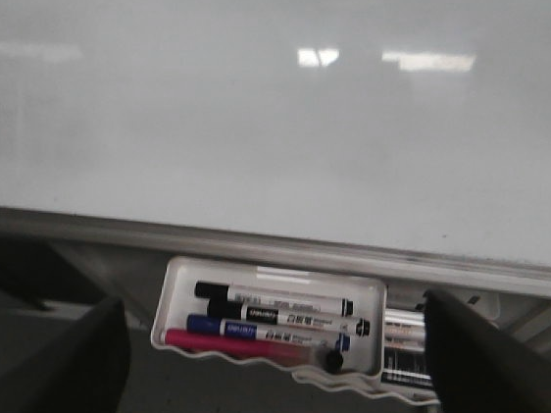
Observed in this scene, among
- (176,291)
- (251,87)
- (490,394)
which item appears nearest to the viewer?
(490,394)

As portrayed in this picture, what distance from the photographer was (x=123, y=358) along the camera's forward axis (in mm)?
104

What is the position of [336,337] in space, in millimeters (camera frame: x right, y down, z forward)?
(53, 113, 416)

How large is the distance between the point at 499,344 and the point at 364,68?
0.19 metres

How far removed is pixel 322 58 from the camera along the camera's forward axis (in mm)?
248

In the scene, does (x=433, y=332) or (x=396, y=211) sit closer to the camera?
(x=433, y=332)

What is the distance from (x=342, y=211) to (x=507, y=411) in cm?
20.3

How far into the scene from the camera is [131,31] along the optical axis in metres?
0.26

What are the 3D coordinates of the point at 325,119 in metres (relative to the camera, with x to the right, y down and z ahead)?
(0.027, -0.047, 0.259)

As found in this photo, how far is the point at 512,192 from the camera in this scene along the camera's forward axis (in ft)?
0.85

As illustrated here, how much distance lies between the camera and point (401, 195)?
0.27 metres

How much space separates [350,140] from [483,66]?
0.07 metres

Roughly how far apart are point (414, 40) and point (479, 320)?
17.9cm

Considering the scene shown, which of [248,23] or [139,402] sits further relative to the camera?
[139,402]

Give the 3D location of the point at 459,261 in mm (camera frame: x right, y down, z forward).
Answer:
(106, 31, 277)

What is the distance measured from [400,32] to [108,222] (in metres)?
0.21

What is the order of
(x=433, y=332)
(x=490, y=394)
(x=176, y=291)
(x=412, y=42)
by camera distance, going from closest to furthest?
(x=490, y=394), (x=433, y=332), (x=412, y=42), (x=176, y=291)

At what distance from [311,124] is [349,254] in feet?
0.27

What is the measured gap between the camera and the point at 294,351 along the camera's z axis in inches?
16.40

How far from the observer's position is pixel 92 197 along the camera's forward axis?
302 millimetres

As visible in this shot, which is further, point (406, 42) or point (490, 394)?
point (406, 42)

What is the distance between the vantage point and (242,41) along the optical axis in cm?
25.1

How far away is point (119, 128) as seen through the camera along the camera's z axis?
281 mm
